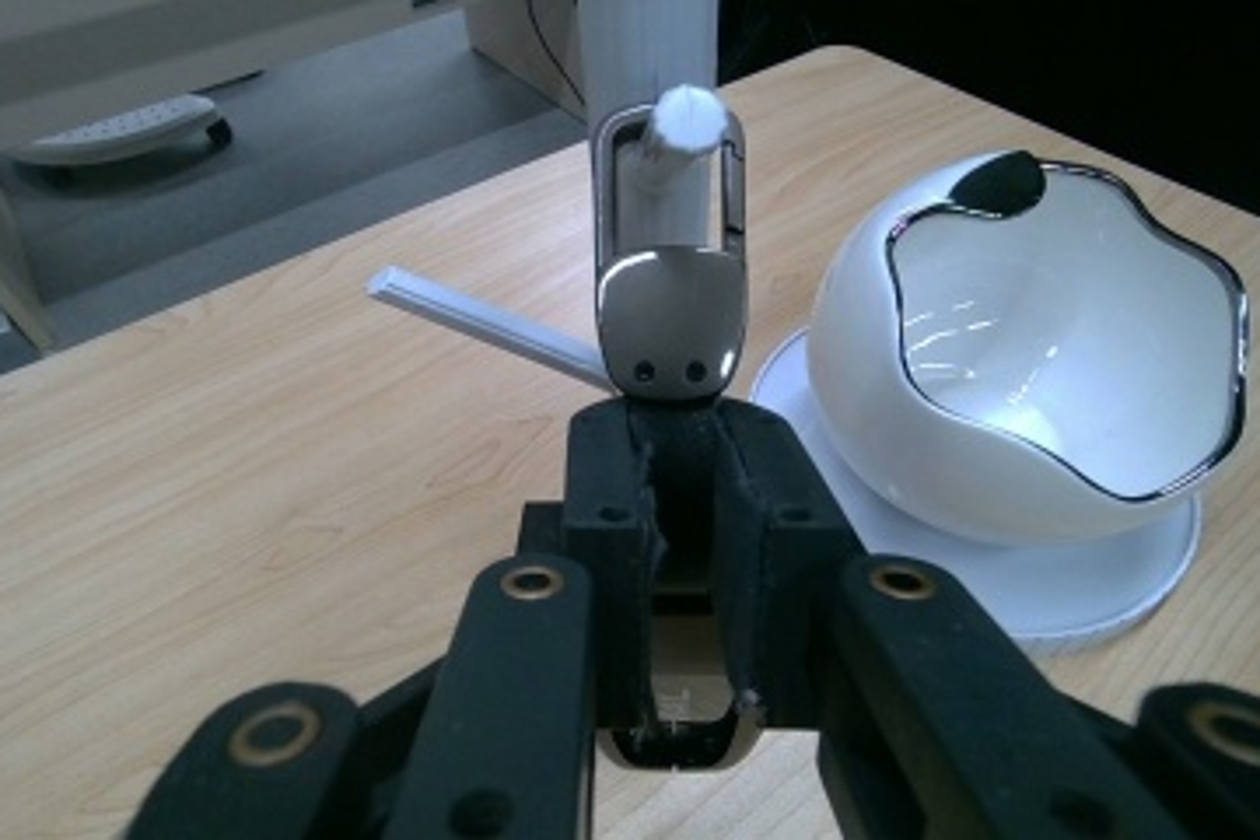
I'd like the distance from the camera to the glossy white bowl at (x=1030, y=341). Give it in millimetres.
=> About 296 mm.
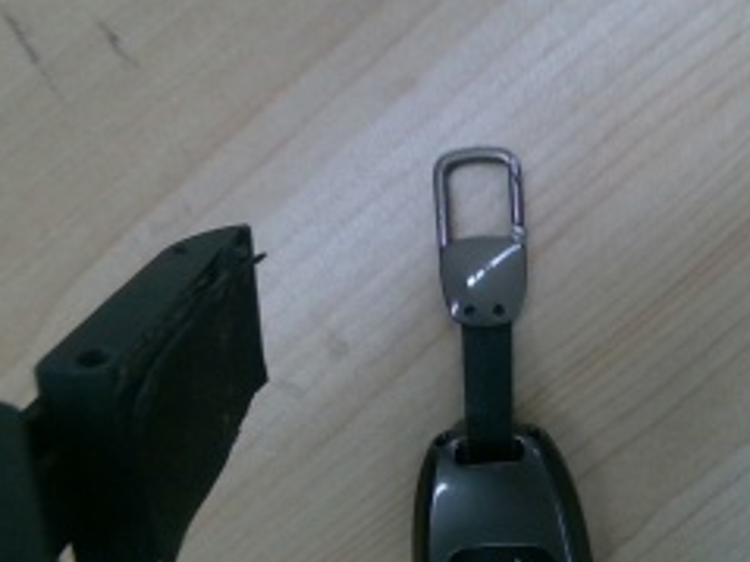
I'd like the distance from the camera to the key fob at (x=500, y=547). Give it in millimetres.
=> About 150 mm.
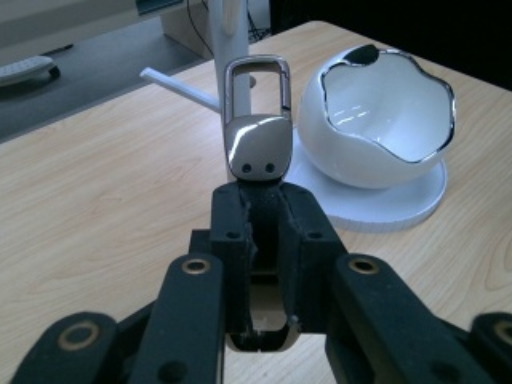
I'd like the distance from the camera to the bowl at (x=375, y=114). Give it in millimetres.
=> About 356 mm.
